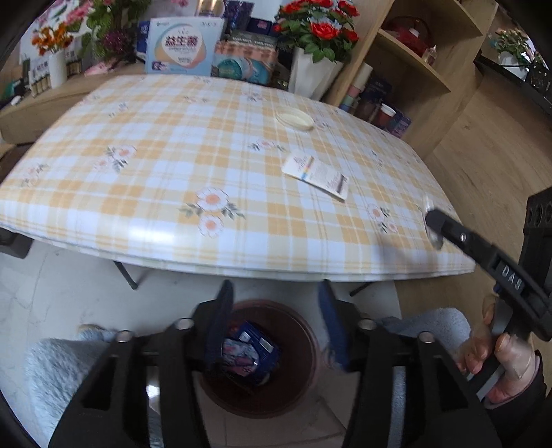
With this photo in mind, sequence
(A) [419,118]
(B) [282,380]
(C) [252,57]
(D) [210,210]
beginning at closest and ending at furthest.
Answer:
(D) [210,210], (B) [282,380], (C) [252,57], (A) [419,118]

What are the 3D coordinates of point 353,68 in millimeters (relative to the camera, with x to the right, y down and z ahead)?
(251, -514, 500)

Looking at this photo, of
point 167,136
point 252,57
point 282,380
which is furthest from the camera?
point 252,57

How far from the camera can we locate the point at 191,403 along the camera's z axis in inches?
1.58

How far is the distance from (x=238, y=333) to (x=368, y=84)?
1.115 m

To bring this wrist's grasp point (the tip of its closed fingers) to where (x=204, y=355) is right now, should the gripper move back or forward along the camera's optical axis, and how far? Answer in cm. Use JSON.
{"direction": "back", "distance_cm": 6.9}

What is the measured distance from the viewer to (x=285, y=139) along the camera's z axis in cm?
38.0

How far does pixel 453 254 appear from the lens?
14.66 inches

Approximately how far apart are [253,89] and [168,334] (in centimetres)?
62.7

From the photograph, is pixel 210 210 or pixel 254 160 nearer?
pixel 210 210

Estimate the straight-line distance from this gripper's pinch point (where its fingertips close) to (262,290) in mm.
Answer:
609

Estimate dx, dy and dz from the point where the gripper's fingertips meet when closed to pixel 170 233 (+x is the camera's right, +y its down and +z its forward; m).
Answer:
(-0.112, -0.030, 0.079)

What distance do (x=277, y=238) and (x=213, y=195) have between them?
0.311 feet

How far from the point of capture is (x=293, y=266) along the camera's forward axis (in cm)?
24.3

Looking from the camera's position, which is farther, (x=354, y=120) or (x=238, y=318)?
(x=354, y=120)

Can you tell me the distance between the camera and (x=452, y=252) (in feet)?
1.220

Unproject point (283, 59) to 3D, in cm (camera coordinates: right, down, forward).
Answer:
(3.8, -70.8, 67.7)

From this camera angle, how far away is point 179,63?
0.520 meters

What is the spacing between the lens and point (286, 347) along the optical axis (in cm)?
48.1

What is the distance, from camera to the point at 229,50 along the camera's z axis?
46.4cm

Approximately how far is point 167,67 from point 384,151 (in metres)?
0.792

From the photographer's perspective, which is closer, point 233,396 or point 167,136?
point 167,136

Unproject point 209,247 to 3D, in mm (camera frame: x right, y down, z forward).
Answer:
(-69, 20, 220)

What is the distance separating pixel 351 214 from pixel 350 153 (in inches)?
7.93

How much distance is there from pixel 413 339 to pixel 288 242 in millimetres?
191

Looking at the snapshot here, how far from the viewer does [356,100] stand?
731 mm

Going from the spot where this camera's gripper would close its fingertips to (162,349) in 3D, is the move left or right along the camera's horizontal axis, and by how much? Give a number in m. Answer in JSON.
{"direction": "left", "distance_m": 0.039}
